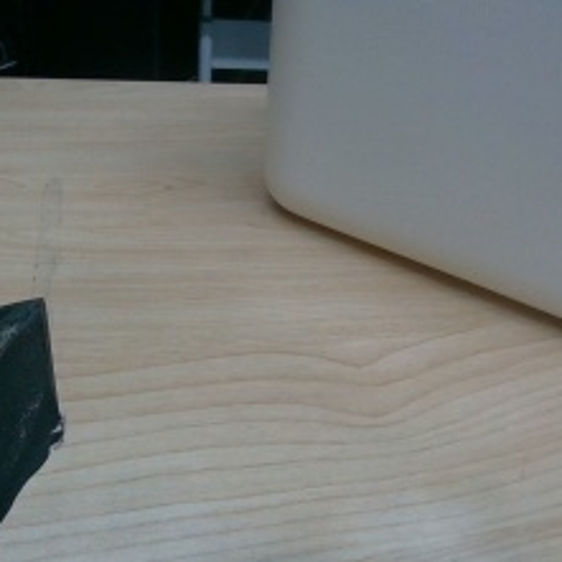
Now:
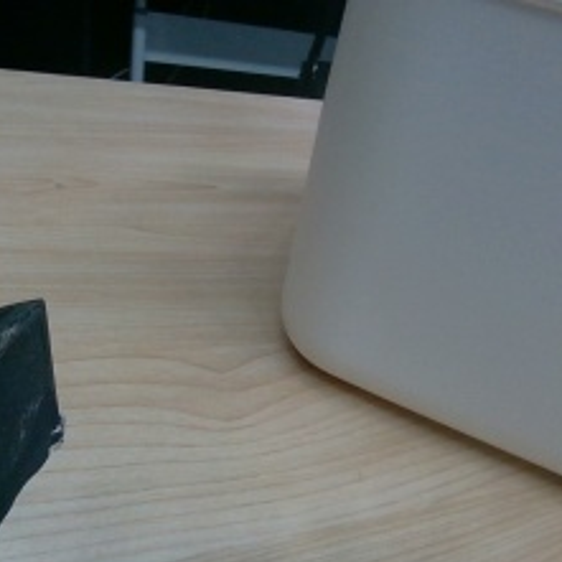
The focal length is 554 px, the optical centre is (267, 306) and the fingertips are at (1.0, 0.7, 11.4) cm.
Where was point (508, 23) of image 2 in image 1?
out of view
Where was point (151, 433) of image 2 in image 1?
[298, 431]
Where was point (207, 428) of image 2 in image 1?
[354, 425]
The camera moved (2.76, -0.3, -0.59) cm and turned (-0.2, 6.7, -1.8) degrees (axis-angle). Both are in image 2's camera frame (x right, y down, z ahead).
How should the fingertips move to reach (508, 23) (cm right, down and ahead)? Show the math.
In image 1: out of view, so can't triangulate
Depth by eye ≈ 14.6 cm
Right of the camera = (x - centre x) · depth / focal length = (508 - 267) · 14.6 / 554 = 6.4 cm
Down from the camera = (y - centre y) · depth / focal length = (23 - 306) · 14.6 / 554 = -7.5 cm
From the fingertips = (right, down, depth) - fingertips = (6.4, -7.5, 14.6) - (1.0, 0.7, 11.4) = (5.4, -8.2, 3.2) cm
If I closed now, would that point be between the fingertips? no
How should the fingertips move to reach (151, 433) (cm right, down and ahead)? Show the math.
In image 1: (298, 431)
Lens distortion: small
With the camera's turn undone = (298, 431) rotated by (0.2, -6.7, 1.8) degrees = (229, 429)
Parallax in x = 229 - 151 = 78 px
Pixels from centre = 229 - 267 = -38 px
Depth = (focal length · move right - pixels from centre · move ahead) / parallax = (554 · 2.76 - (-38) · (-0.59)) / 78 = (1529.04 - 22.42) / 78 = 1506.62 / 78 = 19.3 cm
Right of the camera = (x - centre x) · depth / focal length = (151 - 267) · 19.3 / 554 = -4.0 cm
Down from the camera = (y - centre y) · depth / focal length = (433 - 306) · 19.3 / 554 = 4.4 cm
From the fingertips = (right, down, depth) - fingertips = (-4.0, 4.4, 19.3) - (1.0, 0.7, 11.4) = (-5.0, 3.7, 7.9) cm
If I closed now, would that point be between the fingertips? no
